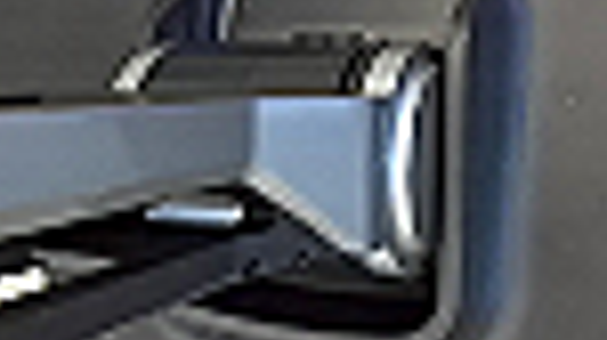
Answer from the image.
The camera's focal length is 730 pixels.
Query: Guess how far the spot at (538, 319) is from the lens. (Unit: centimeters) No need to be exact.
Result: 37 centimeters from the camera.
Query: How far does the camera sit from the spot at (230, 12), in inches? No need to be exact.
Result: 20 inches from the camera.
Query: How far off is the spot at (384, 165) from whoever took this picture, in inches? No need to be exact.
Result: The camera is 13 inches from the spot at (384, 165).
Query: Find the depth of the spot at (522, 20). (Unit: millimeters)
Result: About 379 millimeters.
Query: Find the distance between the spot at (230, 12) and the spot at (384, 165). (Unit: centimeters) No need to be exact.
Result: Estimated: 23 centimeters.
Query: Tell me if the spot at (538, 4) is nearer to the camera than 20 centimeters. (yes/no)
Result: no
